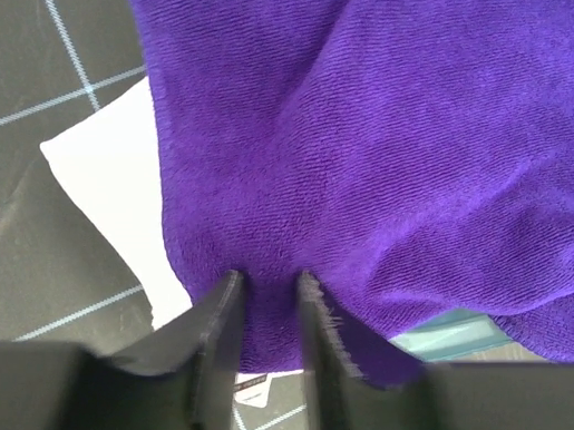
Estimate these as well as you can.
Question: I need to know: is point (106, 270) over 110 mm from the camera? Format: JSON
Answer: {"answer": true}

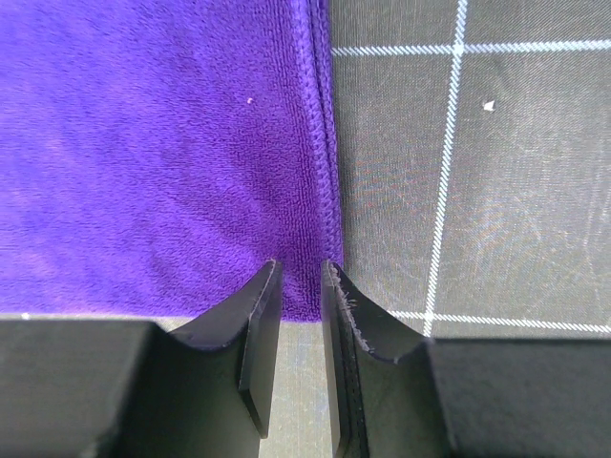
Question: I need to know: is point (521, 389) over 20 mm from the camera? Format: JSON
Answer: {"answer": true}

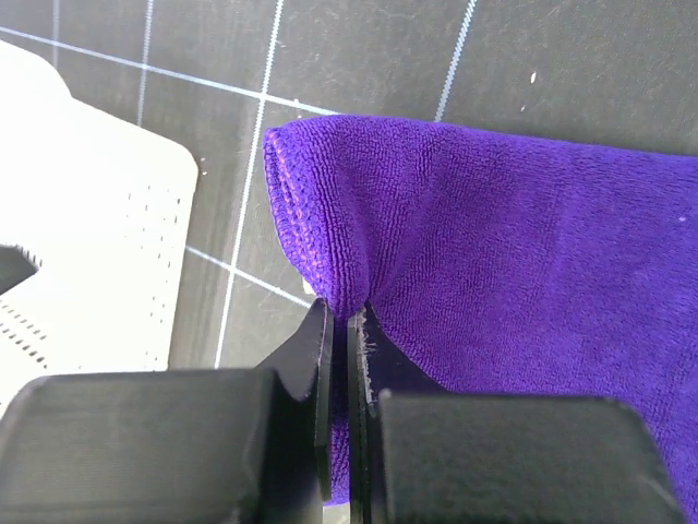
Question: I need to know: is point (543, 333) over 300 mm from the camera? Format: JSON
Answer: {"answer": false}

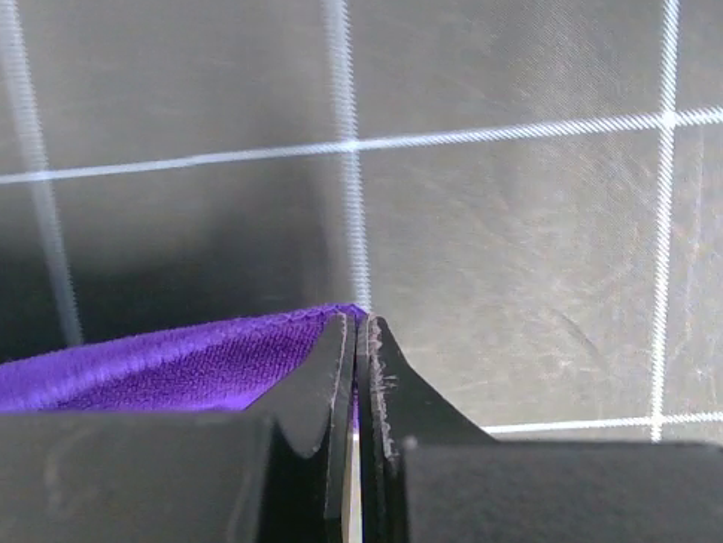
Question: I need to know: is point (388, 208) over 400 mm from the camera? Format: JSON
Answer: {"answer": false}

